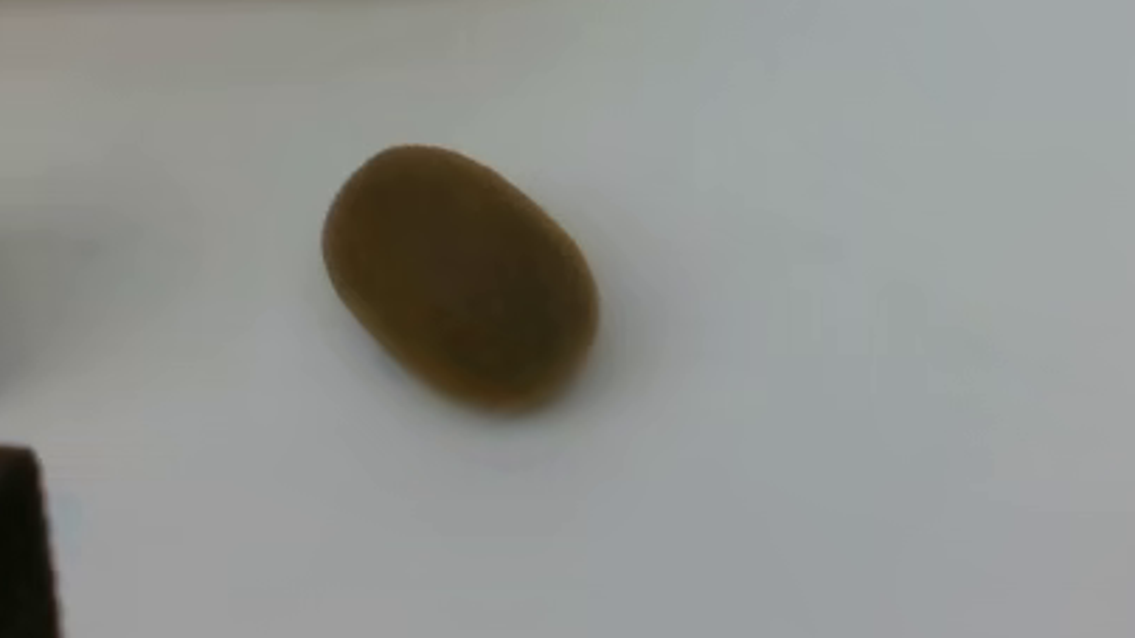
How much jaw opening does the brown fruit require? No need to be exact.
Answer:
Around 5 cm across.
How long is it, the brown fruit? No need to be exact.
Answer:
8 cm, roughly.
